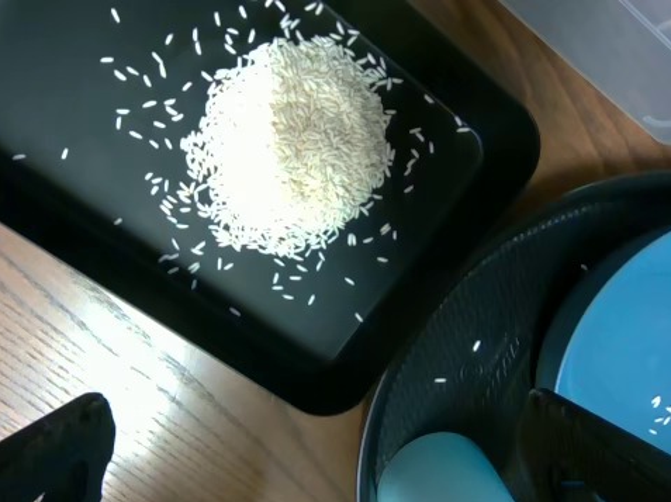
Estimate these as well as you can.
<question>Is the gripper located left or right of the rice grains at x=284, y=148 in the camera view?
Options: right | left</question>
<answer>right</answer>
<question>Should the gripper move down or up in the image if it needs to back off from the rice grains at x=284, y=148?
Options: down | up</question>
<answer>down</answer>
<question>Will the fingertips stop short of the rice grains at x=284, y=148 if the gripper is pushed forward 400 millimetres?
Options: Yes | No</question>
<answer>No</answer>
